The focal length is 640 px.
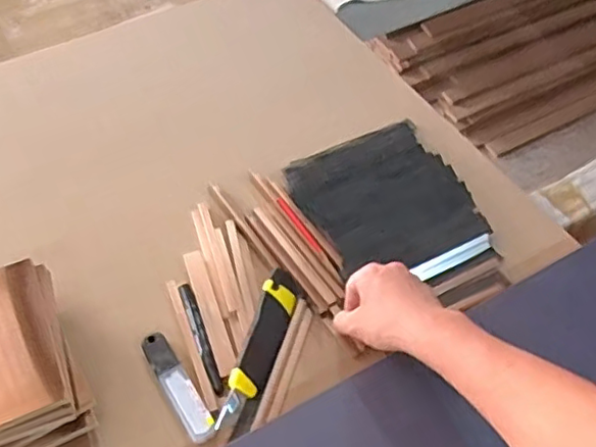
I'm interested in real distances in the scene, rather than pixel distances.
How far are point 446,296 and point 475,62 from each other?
1.599 meters

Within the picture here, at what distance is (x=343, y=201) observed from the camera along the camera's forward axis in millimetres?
765

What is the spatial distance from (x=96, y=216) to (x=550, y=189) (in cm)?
58.3

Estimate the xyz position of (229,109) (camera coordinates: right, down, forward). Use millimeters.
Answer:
(-97, -160, 896)

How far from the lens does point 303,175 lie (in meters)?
0.786

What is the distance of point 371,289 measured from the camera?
607 mm

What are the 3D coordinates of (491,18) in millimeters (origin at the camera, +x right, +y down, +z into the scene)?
(630, -667, 2076)

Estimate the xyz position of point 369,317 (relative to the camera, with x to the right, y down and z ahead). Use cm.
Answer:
(6.7, 8.7, 59.0)

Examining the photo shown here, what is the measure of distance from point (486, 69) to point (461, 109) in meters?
0.176

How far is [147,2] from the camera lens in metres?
2.591

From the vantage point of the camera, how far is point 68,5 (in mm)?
2556

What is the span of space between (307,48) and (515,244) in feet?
1.316

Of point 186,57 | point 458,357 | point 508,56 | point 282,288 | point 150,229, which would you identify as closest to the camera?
point 458,357

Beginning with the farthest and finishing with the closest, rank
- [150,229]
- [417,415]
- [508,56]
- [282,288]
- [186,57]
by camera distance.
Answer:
[508,56], [186,57], [150,229], [282,288], [417,415]

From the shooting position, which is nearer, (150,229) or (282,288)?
(282,288)

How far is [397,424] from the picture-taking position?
58.6 centimetres

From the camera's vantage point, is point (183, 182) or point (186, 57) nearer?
point (183, 182)

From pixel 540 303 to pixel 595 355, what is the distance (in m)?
0.082

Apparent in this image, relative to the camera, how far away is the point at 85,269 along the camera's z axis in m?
0.712

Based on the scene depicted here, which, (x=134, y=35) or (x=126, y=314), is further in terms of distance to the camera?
(x=134, y=35)

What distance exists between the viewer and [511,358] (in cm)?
50.2

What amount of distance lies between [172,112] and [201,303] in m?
0.334

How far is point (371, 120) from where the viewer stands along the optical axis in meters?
0.875
